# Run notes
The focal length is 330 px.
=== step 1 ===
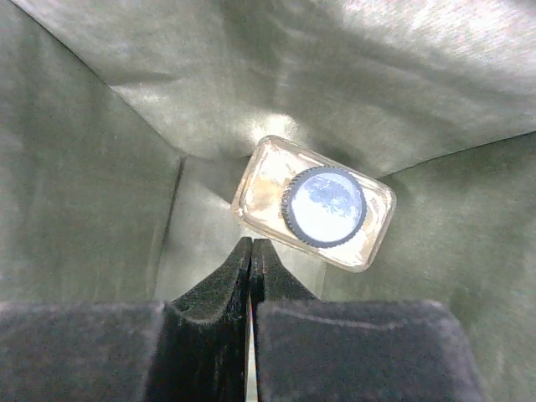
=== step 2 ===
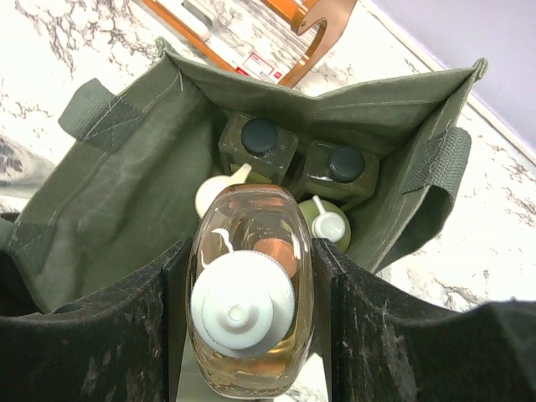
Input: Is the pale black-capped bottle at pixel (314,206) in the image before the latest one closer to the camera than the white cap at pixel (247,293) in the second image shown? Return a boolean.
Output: False
